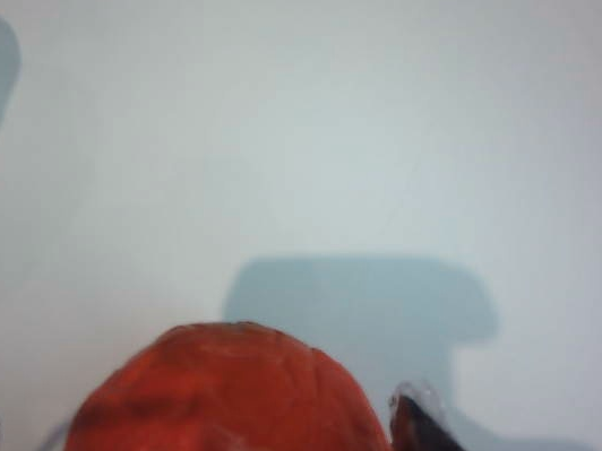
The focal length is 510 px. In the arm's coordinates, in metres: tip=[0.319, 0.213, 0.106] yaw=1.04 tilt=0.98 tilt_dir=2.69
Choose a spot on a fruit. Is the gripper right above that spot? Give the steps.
Fruit: pixel (230, 405)
Spot straight below the gripper: (198, 406)
Error right in the picture ~ 0.007 m
Error up in the picture ~ 0.000 m
Picture right, in the arm's axes = (cos(yaw), sin(yaw)) = (cos(1.04), sin(1.04)) = (0.506, 0.862)
Picture up, in the arm's axes = (-sin(yaw), cos(yaw)) = (-0.862, 0.506)
Move = error right * picture right + error up * picture up = 0.007 * (0.506, 0.862) + 0.000 * (-0.862, 0.506) = (0.004, 0.006) m
Target = tip + move = (0.319, 0.213) + (0.004, 0.006) = (0.323, 0.219) m
Distance to move = sqrt(0.004**2 + 0.006**2) = 0.007 m
Lined up (within 0.02 m)? 0.007 < 0.02, so yes
